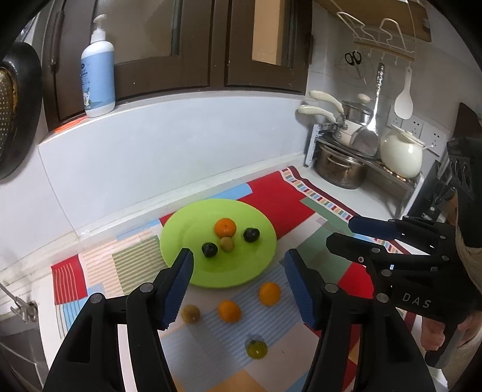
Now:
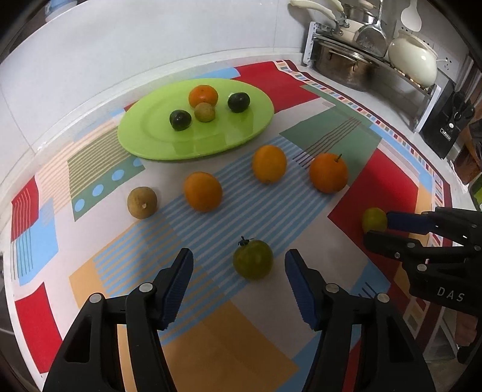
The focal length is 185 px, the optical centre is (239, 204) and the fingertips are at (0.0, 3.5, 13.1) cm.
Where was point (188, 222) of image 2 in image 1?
[219, 327]
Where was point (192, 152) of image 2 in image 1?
[220, 283]
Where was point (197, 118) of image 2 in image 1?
[222, 248]
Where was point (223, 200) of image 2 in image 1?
[240, 314]
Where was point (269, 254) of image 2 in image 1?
[265, 346]
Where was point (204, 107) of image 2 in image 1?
[227, 242]
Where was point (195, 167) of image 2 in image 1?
[223, 295]
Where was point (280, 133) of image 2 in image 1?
[279, 261]
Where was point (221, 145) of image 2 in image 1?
[240, 279]
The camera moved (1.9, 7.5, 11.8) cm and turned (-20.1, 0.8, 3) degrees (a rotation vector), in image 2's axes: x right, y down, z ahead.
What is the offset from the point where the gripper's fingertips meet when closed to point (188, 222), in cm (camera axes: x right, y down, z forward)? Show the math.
Match in image 1: (219, 327)
Lens distortion: large, but it has little effect on this depth
Without the rotation = (219, 327) rotated by (20.1, -0.8, -3) degrees = (223, 249)
Parallax in x = 223 - 188 = 35 px
Pixels from centre = 223 - 239 = -16 px
Depth = (focal length · move right - pixels from centre · move ahead) / parallax = (185 · 1.9 - (-16) · 11.8) / 35 = (351.5 - (-188.8)) / 35 = 540.3 / 35 = 15.4 cm
Right of the camera = (x - centre x) · depth / focal length = (188 - 239) · 15.4 / 185 = -4.2 cm
Down from the camera = (y - centre y) · depth / focal length = (222 - 204) · 15.4 / 185 = 1.5 cm
Offset = (right, down, depth) - fingertips = (-4.2, 1.5, 15.4) - (0.0, 3.5, 13.1) = (-4.2, -2.0, 2.3) cm
Is that point where the fingertips would close? no
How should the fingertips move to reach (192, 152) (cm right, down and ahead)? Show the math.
Match in image 1: (220, 283)
Lens distortion: too large to triangulate
Depth ≈ 17.3 cm
Right of the camera ≈ -4.5 cm
Down from the camera ≈ -5.1 cm
Offset = (right, down, depth) - fingertips = (-4.5, -5.1, 17.3) - (0.0, 3.5, 13.1) = (-4.5, -8.6, 4.2) cm
Is that point where the fingertips would close? no
